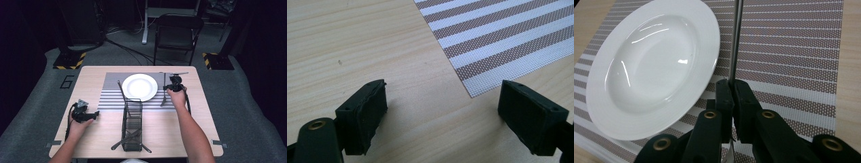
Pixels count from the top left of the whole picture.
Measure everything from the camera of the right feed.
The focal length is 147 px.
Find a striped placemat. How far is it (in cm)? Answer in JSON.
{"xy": [793, 51], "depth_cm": 16.9}
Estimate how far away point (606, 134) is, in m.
0.17
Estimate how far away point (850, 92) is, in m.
0.14
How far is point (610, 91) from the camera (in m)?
0.21
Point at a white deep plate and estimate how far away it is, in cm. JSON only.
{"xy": [652, 64], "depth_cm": 22.4}
